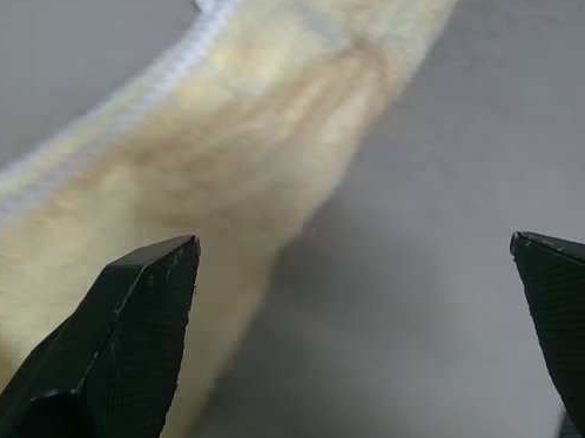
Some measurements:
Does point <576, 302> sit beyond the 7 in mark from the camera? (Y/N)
N
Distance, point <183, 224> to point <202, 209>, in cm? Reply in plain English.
Point <183, 224> and point <202, 209> are 1.0 cm apart.
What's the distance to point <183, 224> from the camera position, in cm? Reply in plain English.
From where the picture was taken, point <183, 224> is about 18.7 cm away.
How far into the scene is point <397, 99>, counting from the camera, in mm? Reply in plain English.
Point <397, 99> appears at a camera distance of 233 mm.
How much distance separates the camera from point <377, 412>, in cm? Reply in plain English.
Seen from the camera, point <377, 412> lies at a depth of 16.3 cm.
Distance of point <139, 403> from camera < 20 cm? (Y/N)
Y
